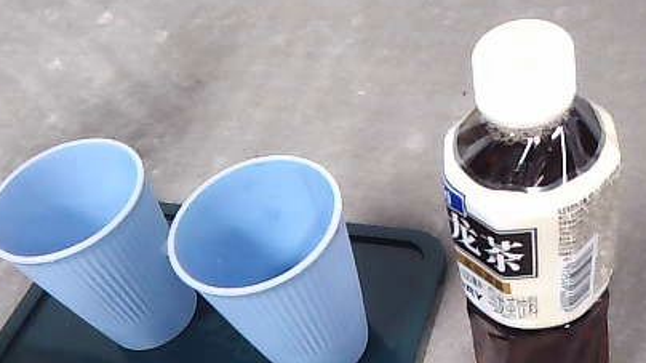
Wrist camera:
To find the blue cup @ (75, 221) in the image after spotting the bottle @ (531, 157), should I look right or left?

left

Which of the blue cup or the bottle @ (531, 157) survives longer if the picture is cropped downward from its top?

the blue cup

Suppose the blue cup and the bottle @ (531, 157) were aligned directly in front of the lens, one behind the other. Which would hide the other, the bottle @ (531, 157) or the blue cup?

the bottle

With x increasing rightward in the image, would sorting the list [the bottle @ (531, 157), the blue cup] by descending x leave it unchanged?

yes

